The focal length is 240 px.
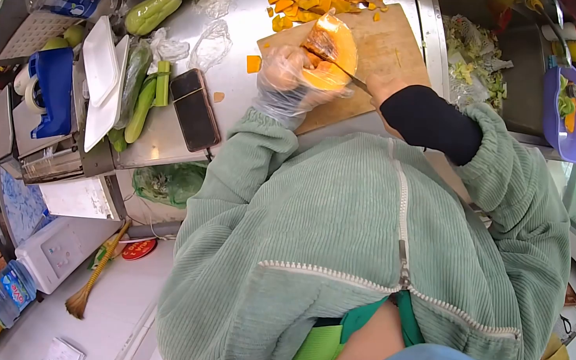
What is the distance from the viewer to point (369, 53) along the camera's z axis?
1.267 ft

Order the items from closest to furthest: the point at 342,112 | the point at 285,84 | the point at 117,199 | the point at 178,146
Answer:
1. the point at 285,84
2. the point at 342,112
3. the point at 178,146
4. the point at 117,199

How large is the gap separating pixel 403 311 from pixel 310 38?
35.1cm

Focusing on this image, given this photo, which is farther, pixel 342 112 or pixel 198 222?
pixel 342 112

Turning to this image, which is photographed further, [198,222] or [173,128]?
[173,128]

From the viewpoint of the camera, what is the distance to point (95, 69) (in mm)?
352

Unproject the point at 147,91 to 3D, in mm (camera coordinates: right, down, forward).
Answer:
(-293, -191, 419)

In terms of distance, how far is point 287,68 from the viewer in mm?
300

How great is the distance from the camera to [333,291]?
0.440 ft

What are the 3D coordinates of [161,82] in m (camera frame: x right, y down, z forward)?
(-0.260, -0.205, 0.418)

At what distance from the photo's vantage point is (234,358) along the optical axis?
0.098 metres

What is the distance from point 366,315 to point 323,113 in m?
0.356

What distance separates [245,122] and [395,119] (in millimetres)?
222

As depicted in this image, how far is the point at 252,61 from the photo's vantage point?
1.362 feet

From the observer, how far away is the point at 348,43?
11.91 inches

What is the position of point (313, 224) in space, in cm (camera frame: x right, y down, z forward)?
(2.3, 4.0, 21.2)

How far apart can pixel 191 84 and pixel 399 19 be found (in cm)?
49.5

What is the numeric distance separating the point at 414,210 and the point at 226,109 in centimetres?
38.5

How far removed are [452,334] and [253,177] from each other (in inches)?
12.73

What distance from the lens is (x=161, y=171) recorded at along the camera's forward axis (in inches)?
48.27

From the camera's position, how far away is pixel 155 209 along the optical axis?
1.550 metres

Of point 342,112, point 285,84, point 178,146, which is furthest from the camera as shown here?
point 178,146
